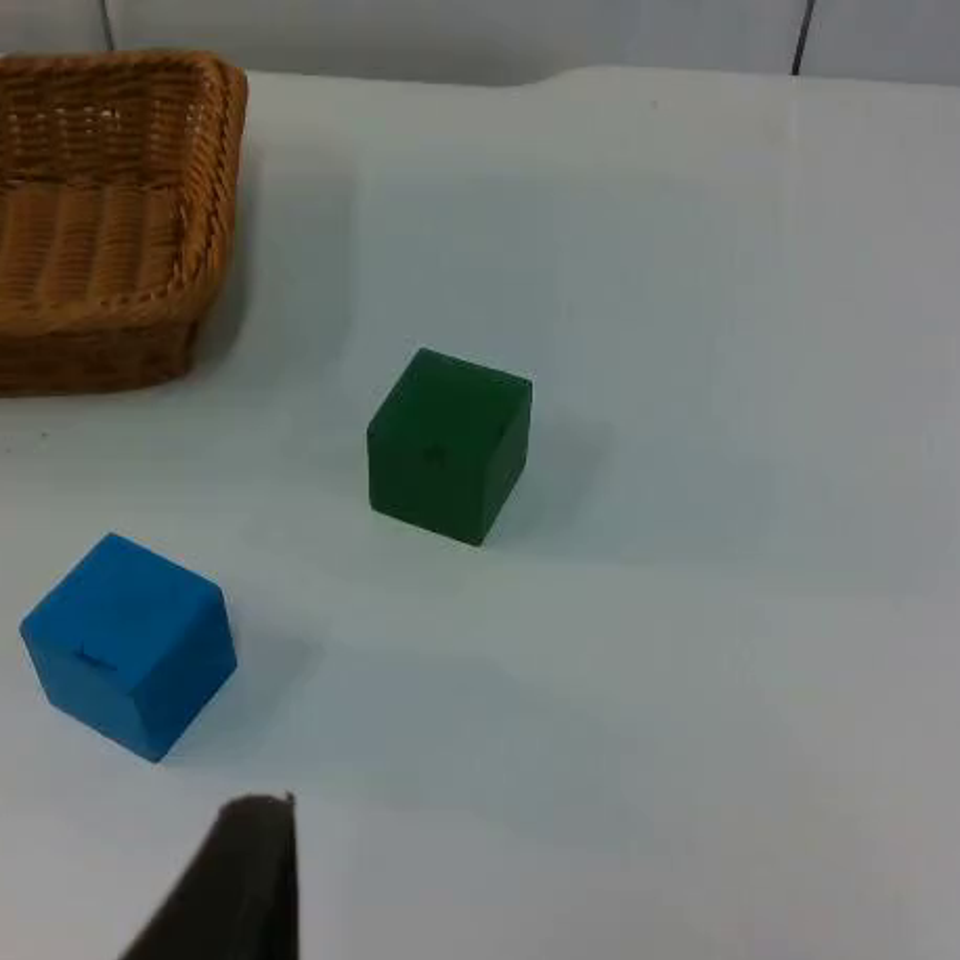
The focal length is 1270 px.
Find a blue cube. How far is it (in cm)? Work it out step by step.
Location: (131, 648)
Endpoints: (59, 583), (203, 701)
Span in pixels = √((203 - 59)² + (701 - 583)²) = 186 px
Physical span ≈ 6.5 cm
Depth = focal length · physical span / span in pixels = 1270 · 6.5 / 186 = 44.4 cm
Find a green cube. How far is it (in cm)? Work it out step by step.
Location: (447, 439)
Endpoints: (420, 525), (473, 365)
Span in pixels = √((473 - 420)² + (525 - 365)²) = 169 px
Physical span ≈ 6.5 cm
Depth = focal length · physical span / span in pixels = 1270 · 6.5 / 169 = 48.8 cm
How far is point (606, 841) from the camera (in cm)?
41.3
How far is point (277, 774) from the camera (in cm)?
43.5
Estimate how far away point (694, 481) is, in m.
0.511
